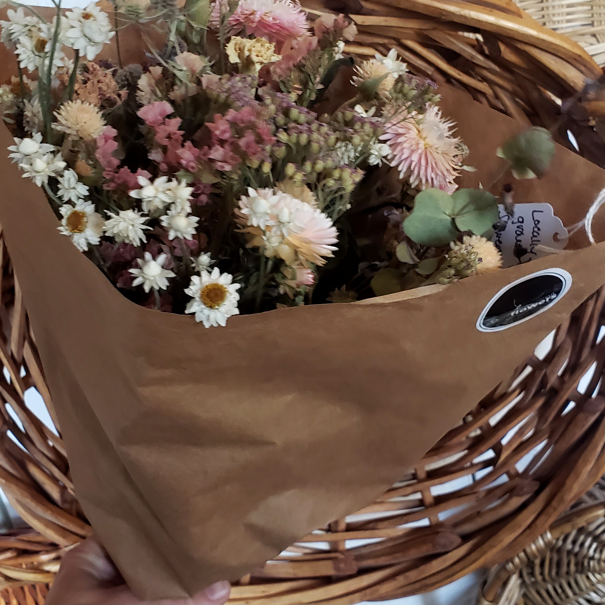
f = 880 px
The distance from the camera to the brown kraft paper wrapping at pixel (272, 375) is 0.445 metres.
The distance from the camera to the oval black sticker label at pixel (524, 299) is 0.463 metres.
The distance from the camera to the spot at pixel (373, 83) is 0.508 metres.
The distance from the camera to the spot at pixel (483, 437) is 0.727 metres.
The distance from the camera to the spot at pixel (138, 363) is 0.431 metres.
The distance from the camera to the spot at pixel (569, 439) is 0.697 metres.
